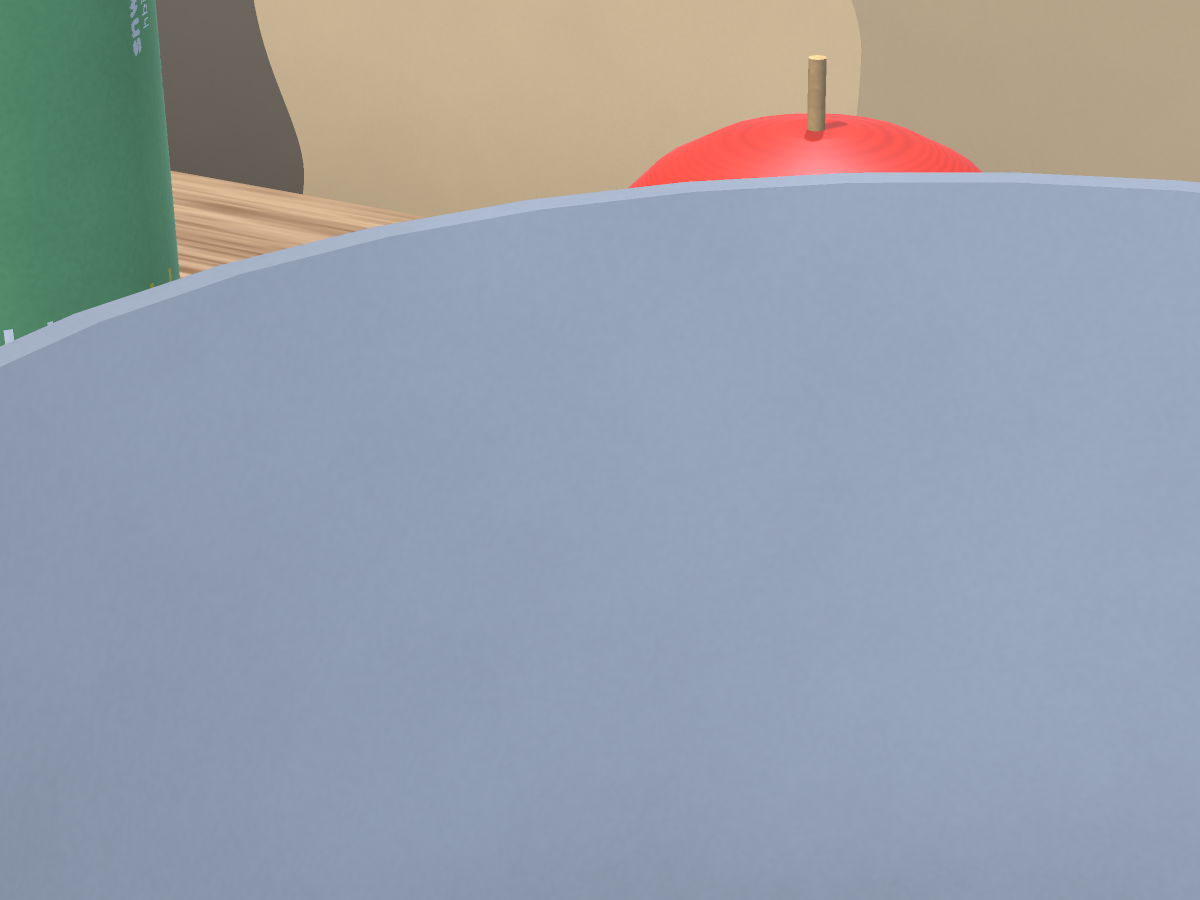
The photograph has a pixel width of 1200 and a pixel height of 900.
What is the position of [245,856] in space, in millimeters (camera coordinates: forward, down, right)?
(216, 36, -31)

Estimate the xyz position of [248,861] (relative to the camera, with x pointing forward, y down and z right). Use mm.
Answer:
(217, 36, -31)

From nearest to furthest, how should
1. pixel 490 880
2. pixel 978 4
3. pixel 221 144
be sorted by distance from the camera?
1. pixel 490 880
2. pixel 978 4
3. pixel 221 144

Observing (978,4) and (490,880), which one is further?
(978,4)

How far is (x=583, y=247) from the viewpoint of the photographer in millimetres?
217

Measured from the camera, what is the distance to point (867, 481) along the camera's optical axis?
0.231 metres

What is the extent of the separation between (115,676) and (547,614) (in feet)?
0.149

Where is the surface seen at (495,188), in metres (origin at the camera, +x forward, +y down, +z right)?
(0.504, -0.054, -0.021)

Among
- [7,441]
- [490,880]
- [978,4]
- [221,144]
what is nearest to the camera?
[7,441]

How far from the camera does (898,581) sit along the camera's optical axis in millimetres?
234

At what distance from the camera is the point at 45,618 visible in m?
0.191

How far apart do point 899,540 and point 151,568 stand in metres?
0.073

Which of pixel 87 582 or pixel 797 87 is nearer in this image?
pixel 87 582

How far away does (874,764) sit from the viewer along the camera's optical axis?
0.794 feet

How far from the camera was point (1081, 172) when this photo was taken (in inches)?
17.19

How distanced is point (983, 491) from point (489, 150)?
28.4 cm

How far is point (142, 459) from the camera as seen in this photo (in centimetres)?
19.7

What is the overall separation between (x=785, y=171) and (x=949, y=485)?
0.109 metres

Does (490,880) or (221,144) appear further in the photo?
(221,144)

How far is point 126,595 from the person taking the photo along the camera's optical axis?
0.652 ft

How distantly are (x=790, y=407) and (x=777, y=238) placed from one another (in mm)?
16

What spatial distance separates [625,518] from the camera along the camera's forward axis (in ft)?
0.747

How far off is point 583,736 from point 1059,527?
0.049m
